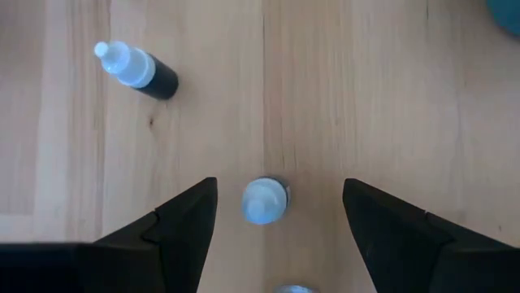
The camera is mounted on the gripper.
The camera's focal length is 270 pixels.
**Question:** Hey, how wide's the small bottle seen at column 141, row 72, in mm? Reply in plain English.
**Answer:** Approximately 17mm.

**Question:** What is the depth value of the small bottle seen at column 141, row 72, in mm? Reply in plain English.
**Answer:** Depth: 119mm.

